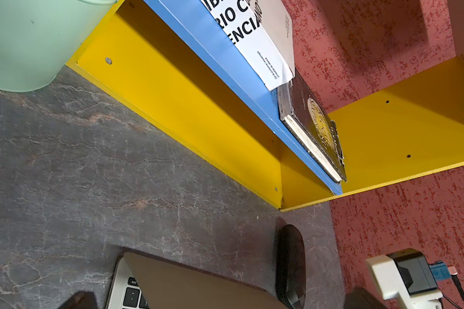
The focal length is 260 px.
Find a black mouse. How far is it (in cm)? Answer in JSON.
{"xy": [290, 246], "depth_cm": 53.4}
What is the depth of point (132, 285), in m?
0.28
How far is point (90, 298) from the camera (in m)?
0.09
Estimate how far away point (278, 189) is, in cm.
61.3
